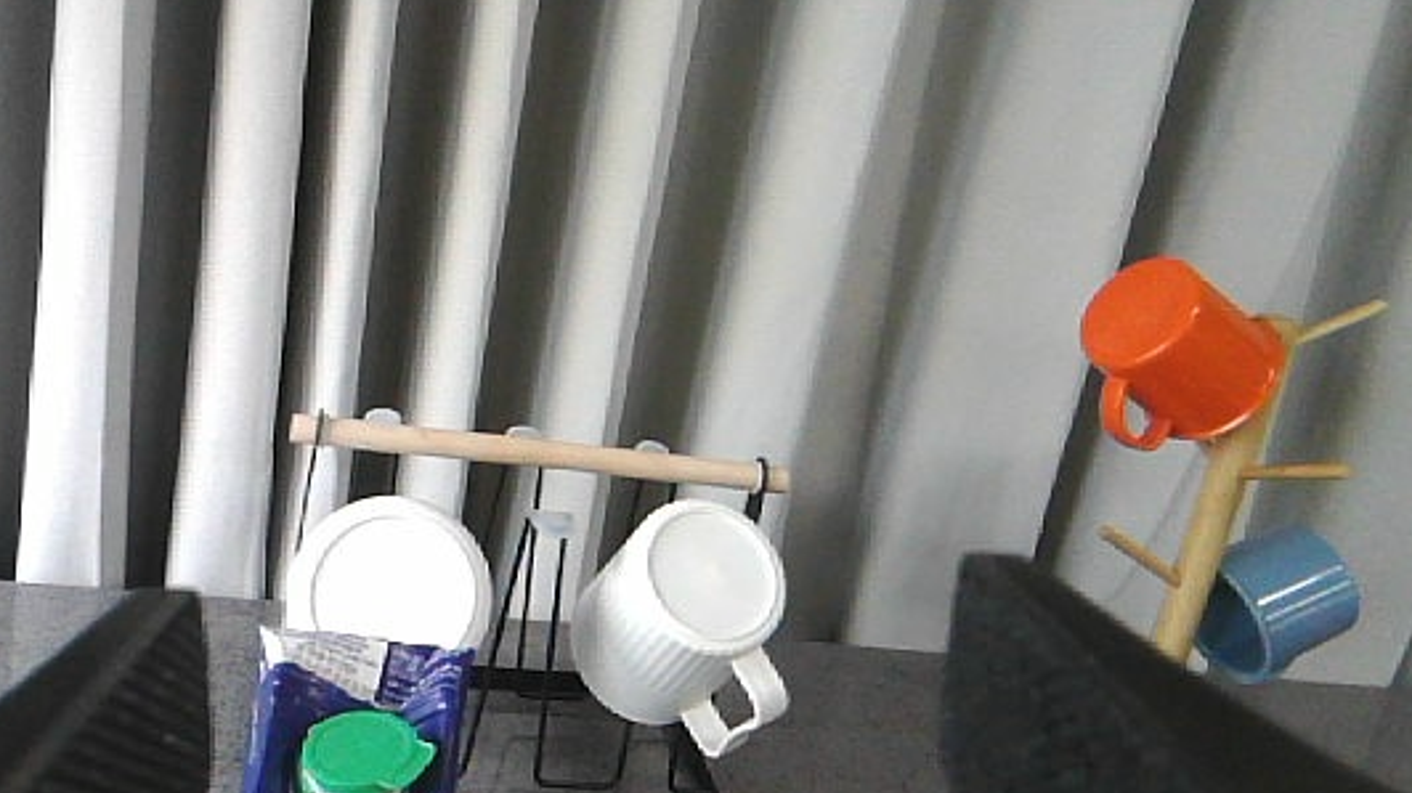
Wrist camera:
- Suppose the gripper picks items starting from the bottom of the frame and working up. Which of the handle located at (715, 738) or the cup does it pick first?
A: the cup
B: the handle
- B
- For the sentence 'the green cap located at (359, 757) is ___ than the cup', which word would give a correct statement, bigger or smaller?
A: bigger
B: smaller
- B
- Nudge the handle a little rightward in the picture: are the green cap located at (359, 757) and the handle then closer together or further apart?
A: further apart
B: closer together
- A
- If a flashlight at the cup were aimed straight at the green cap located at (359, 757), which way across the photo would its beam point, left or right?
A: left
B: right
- A
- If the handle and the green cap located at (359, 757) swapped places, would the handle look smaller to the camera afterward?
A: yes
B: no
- B
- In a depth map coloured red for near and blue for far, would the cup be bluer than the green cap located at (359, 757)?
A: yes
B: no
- A
